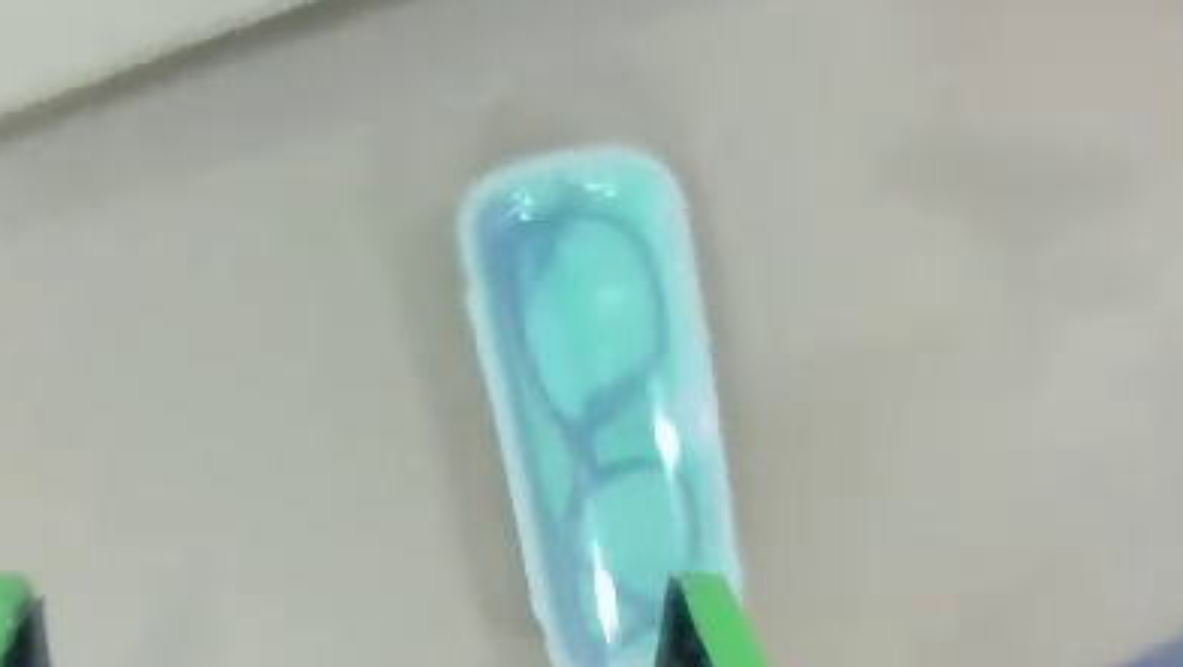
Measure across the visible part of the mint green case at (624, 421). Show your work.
Actual span ~ 6.3 cm
Endpoints: (500, 442), (717, 406)
Apparent span = sqrt((717 - 500)**2 + (442 - 406)**2) = 220 px
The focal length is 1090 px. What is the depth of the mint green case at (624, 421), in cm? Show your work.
Depth = focal length * actual span / apparent span = 1090 * 6.3 / 220 = 31.2 cm
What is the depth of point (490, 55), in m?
0.289
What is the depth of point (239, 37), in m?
0.286
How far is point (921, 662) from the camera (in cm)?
34.1
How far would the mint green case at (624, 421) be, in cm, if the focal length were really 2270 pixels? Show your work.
Depth = focal length * actual span / apparent span = 2270 * 6.3 / 220 = 65.0 cm
